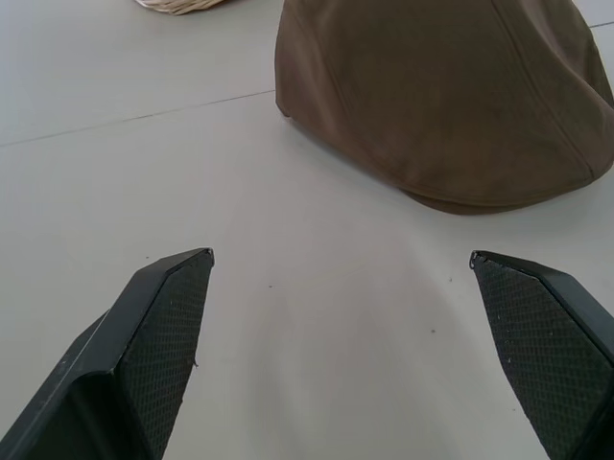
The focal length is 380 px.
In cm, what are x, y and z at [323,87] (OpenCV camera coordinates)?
(0.9, -8.2, 21.4)

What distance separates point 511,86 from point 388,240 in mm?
97

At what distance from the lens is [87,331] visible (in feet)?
0.22

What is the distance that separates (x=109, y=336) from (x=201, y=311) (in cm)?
3.3

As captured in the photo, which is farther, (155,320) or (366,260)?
(366,260)

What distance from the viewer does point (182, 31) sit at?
1.240ft

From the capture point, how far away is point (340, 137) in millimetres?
232

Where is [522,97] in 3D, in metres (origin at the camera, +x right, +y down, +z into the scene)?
(0.104, -0.065, 0.181)

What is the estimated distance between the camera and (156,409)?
0.07 m

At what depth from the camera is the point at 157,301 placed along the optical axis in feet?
0.23

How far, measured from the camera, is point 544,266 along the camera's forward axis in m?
0.08

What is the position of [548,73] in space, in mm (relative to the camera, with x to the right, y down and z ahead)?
(114, -75, 176)

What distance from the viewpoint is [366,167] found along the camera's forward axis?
0.24m

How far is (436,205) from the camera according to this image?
0.728ft

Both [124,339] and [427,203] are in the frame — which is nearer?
[124,339]

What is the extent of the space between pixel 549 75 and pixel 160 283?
196mm

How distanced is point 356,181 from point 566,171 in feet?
0.37

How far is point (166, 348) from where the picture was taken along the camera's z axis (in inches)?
2.78

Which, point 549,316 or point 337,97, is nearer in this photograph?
point 549,316

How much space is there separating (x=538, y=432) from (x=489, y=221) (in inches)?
6.06

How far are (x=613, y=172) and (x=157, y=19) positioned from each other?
1.404 feet
